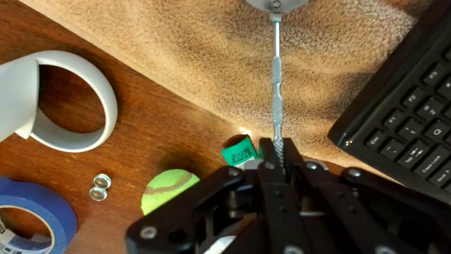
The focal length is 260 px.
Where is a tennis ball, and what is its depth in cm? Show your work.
Position in the image: (167, 190)
Edge pixels: (141, 201), (188, 171)
Size in pixels = √((188 - 141)² + (201 - 171)²) = 56 px
True size ≈ 5.2 cm
Distance = focal length · true size / size in pixels = 260 · 5.2 / 56 = 24.1 cm
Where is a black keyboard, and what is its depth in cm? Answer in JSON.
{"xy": [415, 124], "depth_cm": 19.2}
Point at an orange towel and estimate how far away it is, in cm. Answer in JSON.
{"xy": [197, 63], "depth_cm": 21.9}
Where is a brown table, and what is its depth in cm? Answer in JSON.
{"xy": [147, 134], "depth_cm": 26.6}
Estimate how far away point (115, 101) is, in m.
0.24
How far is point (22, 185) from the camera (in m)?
0.30
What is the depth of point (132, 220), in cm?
32.4
